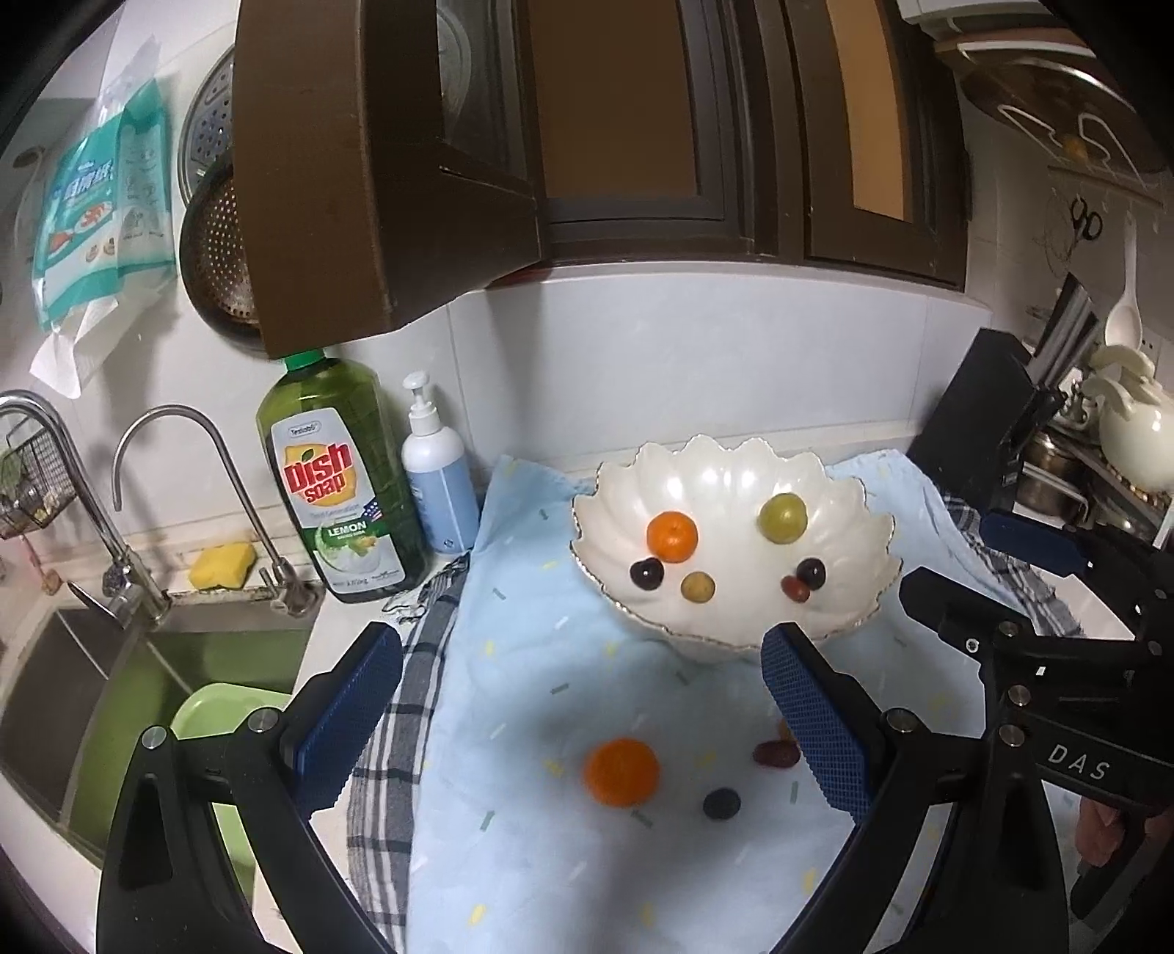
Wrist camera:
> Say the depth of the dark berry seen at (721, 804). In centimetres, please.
21.5cm.
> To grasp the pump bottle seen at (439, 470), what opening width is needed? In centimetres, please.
My estimate is 5.7cm.
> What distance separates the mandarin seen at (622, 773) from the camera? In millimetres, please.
Somewhere near 223mm.
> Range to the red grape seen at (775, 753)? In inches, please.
The depth is 9.3in.
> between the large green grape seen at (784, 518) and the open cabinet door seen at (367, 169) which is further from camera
Probably the large green grape.
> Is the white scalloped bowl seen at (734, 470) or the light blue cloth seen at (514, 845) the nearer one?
The light blue cloth.
